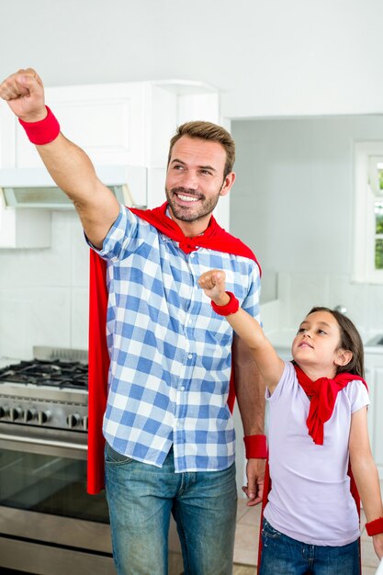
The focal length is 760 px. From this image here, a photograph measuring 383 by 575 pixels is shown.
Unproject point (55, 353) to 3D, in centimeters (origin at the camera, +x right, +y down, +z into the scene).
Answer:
(-68, 33, 382)

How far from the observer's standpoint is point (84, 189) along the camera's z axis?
170 centimetres

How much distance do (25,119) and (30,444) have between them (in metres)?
1.79

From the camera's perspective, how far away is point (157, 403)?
1961mm

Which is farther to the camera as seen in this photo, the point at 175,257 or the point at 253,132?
the point at 253,132

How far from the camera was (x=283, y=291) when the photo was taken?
203 inches

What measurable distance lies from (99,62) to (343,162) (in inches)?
77.7

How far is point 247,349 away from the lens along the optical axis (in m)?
2.13

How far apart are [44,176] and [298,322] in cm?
243

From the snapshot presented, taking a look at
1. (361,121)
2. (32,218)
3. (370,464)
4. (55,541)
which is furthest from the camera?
(361,121)

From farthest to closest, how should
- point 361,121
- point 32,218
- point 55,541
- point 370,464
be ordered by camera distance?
point 361,121 → point 32,218 → point 55,541 → point 370,464

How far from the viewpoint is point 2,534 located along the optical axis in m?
3.14

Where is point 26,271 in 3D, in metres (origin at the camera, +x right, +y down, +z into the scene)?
(-0.84, -0.08, 3.88)

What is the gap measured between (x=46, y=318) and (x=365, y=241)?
7.53 feet

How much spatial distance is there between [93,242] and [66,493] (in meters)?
1.54

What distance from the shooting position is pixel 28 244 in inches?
142

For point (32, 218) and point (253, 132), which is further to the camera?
point (253, 132)

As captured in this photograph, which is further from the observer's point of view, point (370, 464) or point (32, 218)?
point (32, 218)

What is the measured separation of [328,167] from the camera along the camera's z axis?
5.02 m

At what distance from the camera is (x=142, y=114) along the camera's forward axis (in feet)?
10.4

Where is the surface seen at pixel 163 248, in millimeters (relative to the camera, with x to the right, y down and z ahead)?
(-74, -102, 1994)

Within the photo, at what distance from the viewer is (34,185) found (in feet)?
10.5

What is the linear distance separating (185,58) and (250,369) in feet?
6.23
